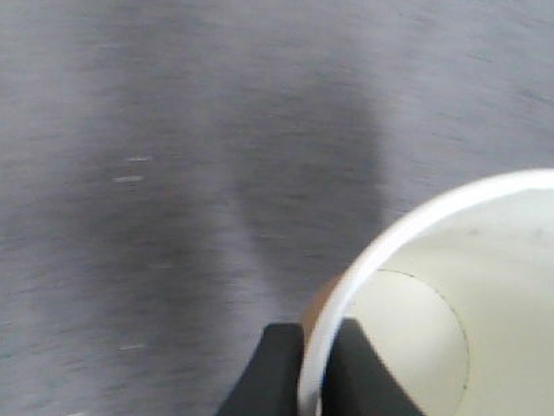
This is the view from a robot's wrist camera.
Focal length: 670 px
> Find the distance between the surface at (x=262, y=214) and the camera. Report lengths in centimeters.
31.6
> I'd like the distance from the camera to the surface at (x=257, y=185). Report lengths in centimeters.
32.0
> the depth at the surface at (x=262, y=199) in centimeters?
31.8
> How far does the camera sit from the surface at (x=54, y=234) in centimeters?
31.0
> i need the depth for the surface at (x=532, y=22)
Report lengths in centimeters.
34.9
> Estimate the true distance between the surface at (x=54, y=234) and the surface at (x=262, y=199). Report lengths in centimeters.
9.5
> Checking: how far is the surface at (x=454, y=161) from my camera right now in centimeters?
32.5
